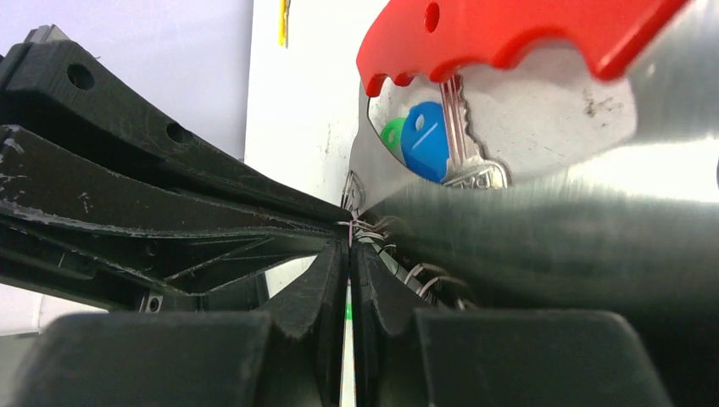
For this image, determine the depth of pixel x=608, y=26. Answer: About 2.6 in
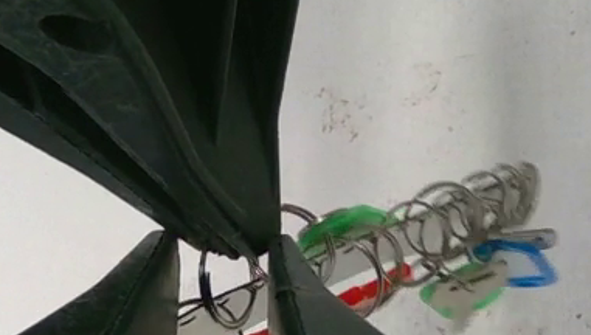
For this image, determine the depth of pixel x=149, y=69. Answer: About 3.6 in
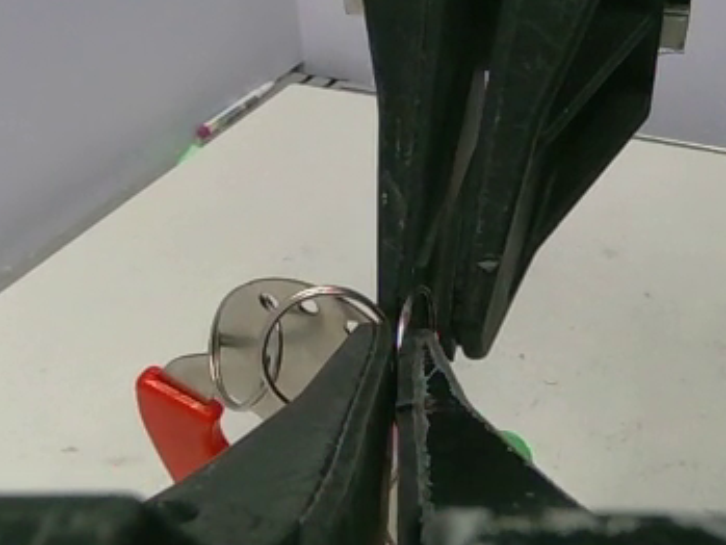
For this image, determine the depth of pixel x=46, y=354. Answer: About 23.5 in
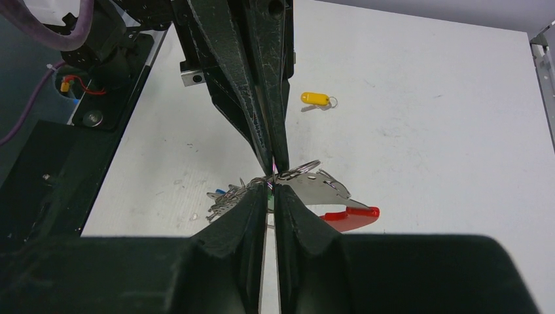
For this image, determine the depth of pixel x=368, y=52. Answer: About 20.9 in
